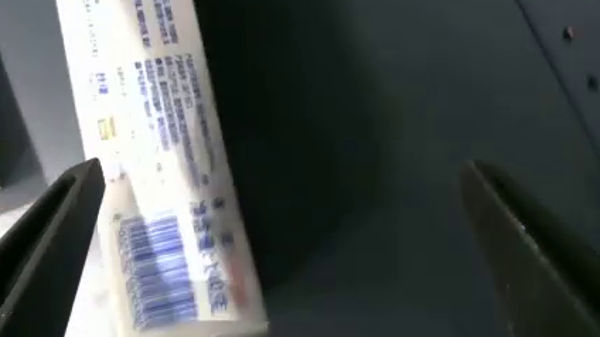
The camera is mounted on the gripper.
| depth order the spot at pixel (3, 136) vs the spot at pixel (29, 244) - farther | The spot at pixel (3, 136). |
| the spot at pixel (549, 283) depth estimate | 9.0 cm. |
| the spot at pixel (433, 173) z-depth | 21.3 cm. |
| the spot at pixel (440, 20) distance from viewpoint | 23.0 cm. |
